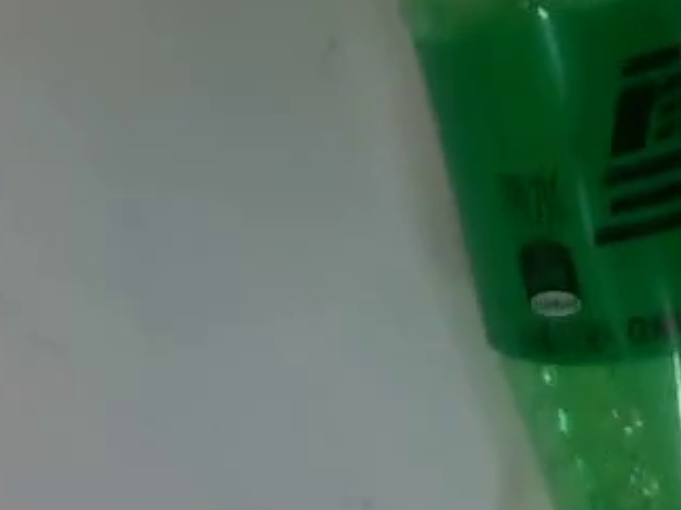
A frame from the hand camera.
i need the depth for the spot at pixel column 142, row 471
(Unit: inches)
10.7
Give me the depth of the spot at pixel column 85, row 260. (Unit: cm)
26.3
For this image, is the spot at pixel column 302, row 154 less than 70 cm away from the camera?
Yep.
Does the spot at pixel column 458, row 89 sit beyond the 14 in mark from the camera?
Nope.
